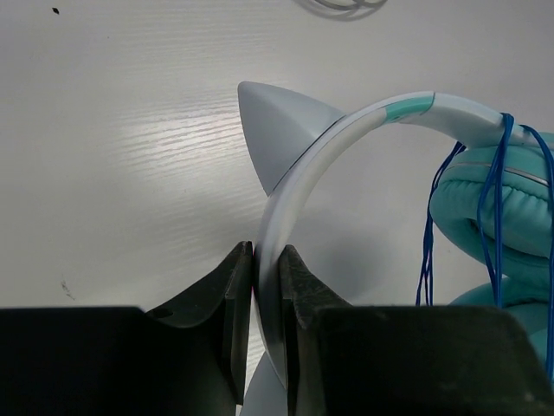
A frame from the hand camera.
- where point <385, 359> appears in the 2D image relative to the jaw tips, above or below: below
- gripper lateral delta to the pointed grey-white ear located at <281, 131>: 0.7 cm to the right
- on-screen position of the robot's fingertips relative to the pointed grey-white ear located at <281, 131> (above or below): below
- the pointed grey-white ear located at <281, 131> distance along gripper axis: 2.4 cm
